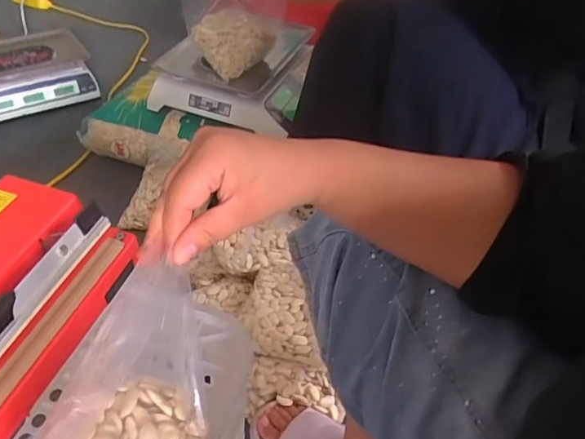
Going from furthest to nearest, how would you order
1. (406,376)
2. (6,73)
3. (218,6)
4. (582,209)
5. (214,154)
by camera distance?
(6,73) > (218,6) > (406,376) > (582,209) > (214,154)

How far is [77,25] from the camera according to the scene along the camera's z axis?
1877 millimetres

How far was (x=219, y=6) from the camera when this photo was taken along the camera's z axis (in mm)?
1025

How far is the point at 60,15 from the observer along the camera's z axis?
2.004 meters

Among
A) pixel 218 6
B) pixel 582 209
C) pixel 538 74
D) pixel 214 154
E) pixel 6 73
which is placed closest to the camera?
pixel 214 154

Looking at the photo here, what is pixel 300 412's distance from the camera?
27.87 inches

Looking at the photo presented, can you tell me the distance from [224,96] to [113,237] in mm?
583

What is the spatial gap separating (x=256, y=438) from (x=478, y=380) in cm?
39.9

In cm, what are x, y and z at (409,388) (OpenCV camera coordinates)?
(9.3, 13.7, 40.6)

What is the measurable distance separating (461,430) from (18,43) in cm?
156.2

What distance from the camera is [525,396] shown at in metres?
0.374

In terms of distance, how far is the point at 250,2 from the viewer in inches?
42.14

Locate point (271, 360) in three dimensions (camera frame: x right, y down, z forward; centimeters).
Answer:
(-3.4, 21.2, 73.2)

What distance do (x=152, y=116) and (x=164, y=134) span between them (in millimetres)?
48

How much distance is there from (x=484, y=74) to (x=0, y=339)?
64.9cm

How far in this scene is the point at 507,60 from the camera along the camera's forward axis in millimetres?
677

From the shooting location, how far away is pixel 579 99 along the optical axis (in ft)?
2.297

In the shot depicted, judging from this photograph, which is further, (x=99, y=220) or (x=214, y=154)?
(x=99, y=220)

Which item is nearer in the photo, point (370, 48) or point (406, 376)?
point (406, 376)

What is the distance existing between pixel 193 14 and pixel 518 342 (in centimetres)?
95.1

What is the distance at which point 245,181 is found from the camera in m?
0.293

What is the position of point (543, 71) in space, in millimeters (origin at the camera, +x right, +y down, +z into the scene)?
(315, -188, 684)

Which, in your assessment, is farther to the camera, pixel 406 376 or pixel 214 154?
pixel 406 376
